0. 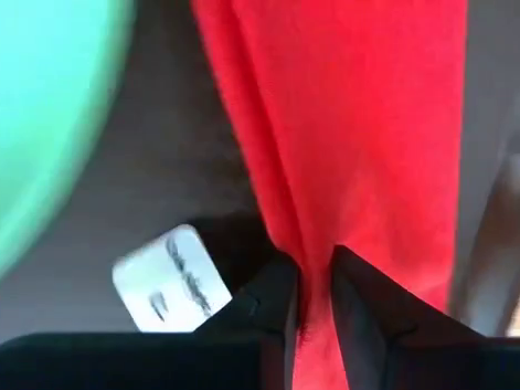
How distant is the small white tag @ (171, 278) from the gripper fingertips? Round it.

6 centimetres.

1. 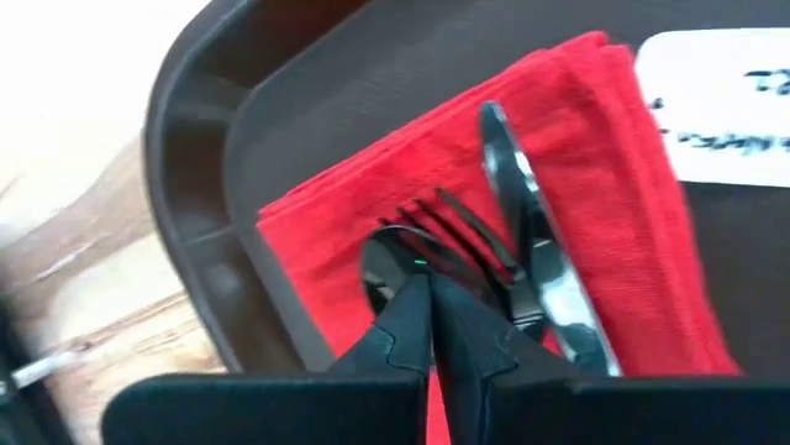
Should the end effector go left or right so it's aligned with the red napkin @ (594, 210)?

Right.

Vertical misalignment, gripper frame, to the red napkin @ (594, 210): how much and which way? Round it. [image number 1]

2 centimetres up.

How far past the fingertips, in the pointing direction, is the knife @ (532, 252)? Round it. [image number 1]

1 centimetre.

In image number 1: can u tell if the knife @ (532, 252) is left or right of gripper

Right.

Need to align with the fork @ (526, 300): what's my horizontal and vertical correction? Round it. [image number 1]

3 centimetres to the right and 1 centimetre down.

